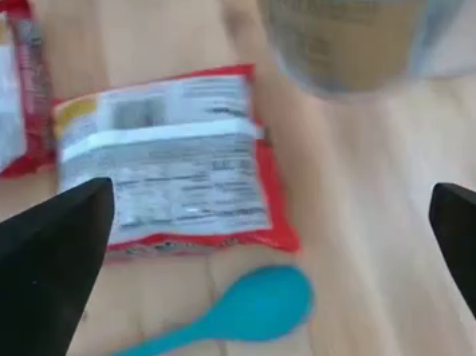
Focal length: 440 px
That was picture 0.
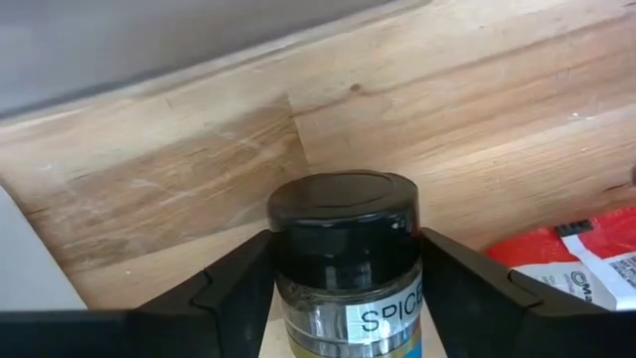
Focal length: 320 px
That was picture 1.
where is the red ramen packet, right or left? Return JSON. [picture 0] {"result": "left"}
